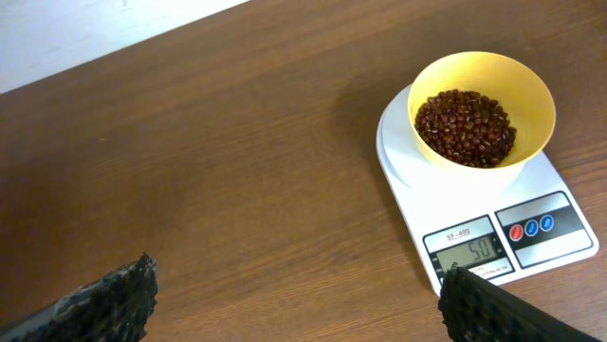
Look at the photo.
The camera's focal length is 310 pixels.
- End effector frame, image vertical: up or down toward the yellow bowl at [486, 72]?
- Up
- Current distance from fingertips to the white digital scale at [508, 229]? Answer in centimetres.
- 27.7 cm
- Lateral shift needed to align the end effector with the display? Answer in centimetres.
- Right: 16.3 cm
- distance left right from fingers to the yellow bowl? Answer in centimetres.
- Right: 17.8 cm
- Ignoring left-right and up-down, how far ahead of the fingers along the approach axis is the yellow bowl? Answer in centimetres.
- 23.9 cm
- fingertips to the display, forward component along the gripper's pointing direction only? Answer in centimetres.
- 15.7 cm
